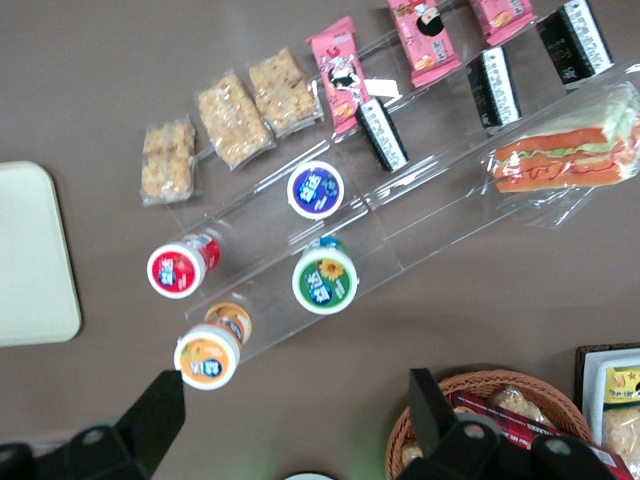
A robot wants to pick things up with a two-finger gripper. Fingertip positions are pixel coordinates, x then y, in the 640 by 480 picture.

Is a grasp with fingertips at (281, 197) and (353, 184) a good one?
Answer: Yes

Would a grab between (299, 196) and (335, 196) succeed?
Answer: No

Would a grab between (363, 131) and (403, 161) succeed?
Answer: No

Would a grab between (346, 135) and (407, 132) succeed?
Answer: Yes

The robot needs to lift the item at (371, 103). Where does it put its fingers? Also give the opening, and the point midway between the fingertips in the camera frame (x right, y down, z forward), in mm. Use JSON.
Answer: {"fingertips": [[357, 148], [401, 126]], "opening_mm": 52, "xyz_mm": [59, -111, 415]}

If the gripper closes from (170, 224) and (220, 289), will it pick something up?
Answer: Yes

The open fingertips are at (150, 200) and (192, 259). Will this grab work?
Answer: No

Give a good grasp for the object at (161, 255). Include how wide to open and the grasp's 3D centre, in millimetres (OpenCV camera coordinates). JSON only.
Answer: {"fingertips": [[164, 235], [205, 293]], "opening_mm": 76, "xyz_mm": [-151, 26, 417]}

